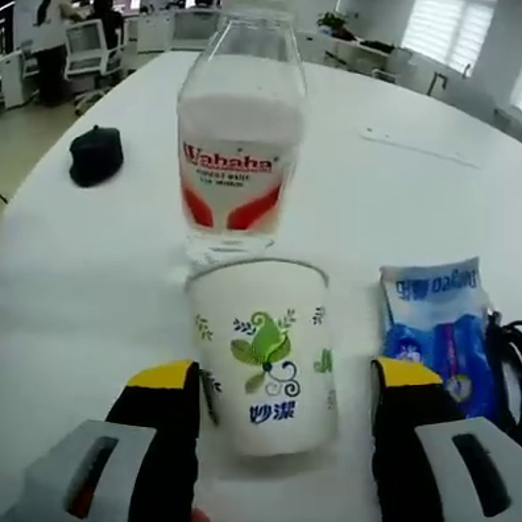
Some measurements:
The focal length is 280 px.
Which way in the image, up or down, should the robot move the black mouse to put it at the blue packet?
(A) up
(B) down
(B)
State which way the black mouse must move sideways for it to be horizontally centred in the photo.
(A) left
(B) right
(B)
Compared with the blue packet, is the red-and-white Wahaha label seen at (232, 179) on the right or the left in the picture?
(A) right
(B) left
(B)
